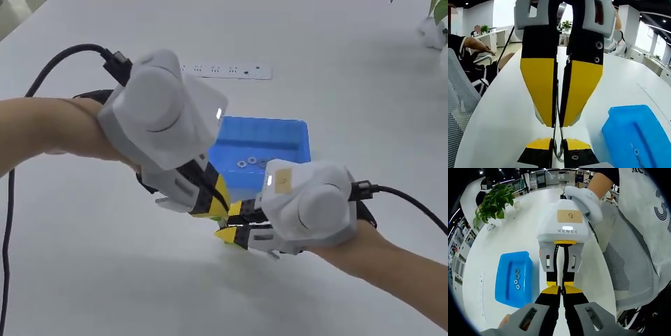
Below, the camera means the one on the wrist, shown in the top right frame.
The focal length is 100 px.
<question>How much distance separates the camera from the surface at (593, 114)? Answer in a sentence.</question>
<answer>The distance from the camera to the surface at (593, 114) is 20.2 centimeters.</answer>
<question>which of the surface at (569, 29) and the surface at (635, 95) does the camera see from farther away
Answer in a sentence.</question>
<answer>Between the surface at (635, 95) and the surface at (569, 29), the one that lies farther from the camera is the surface at (569, 29).</answer>
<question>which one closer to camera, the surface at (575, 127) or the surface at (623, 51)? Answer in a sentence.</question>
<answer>Comparing the surface at (575, 127) and the surface at (623, 51), the smaller distance from the camera belongs to the surface at (575, 127).</answer>
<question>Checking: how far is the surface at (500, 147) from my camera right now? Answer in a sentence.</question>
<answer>The z-distance from the camera to the surface at (500, 147) is 11.8 centimeters.</answer>
